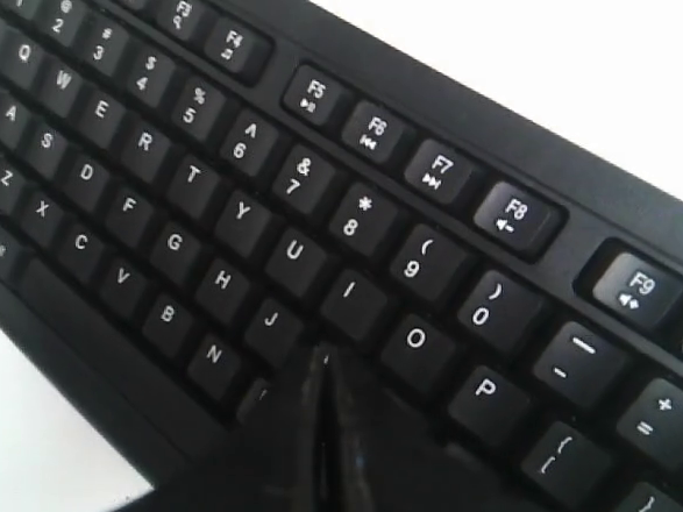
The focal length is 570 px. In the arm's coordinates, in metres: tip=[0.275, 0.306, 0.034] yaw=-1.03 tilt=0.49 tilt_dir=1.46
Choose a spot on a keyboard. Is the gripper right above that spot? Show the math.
Keyboard: pixel (196, 192)
Spot straight below the gripper: (361, 386)
Gap right in the picture: about -0.051 m
Gap up in the picture: about 0.048 m
Picture right, in the arm's axes = (cos(yaw), sin(yaw)) = (cos(-1.03), sin(-1.03)) = (0.515, -0.857)
Picture up, in the arm's axes = (-sin(yaw), cos(yaw)) = (0.857, 0.515)
Move = gap right * picture right + gap up * picture up = -0.051 * (0.515, -0.857) + 0.048 * (0.857, 0.515) = (0.015, 0.068) m
Target = tip + move = (0.275, 0.306) + (0.015, 0.068) = (0.290, 0.374) m
Distance to move = sqrt(0.015^2 + 0.068^2) = 0.070 m
Lined up (within 0.02 m)? 0.070 >= 0.02, so no
